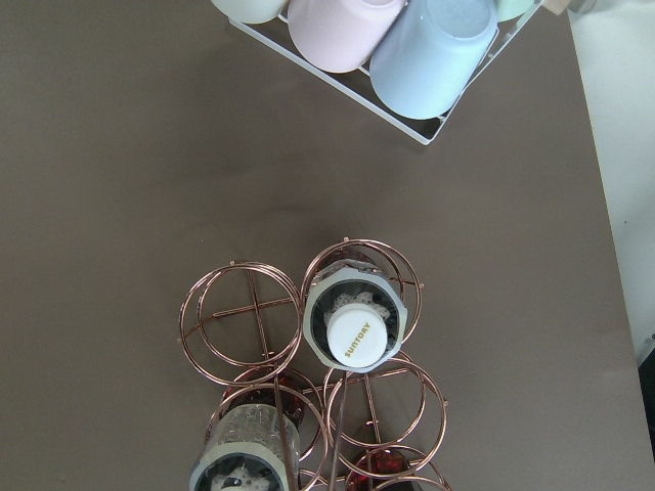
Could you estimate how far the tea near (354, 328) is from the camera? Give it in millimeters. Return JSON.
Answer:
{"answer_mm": 243}
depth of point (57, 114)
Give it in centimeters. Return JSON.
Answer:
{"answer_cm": 44.7}
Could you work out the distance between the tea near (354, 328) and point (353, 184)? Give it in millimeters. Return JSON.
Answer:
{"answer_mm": 242}
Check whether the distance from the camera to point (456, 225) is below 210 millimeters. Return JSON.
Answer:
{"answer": false}
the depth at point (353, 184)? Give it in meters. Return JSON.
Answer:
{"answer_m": 0.462}
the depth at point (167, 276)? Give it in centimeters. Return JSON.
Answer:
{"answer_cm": 45.0}
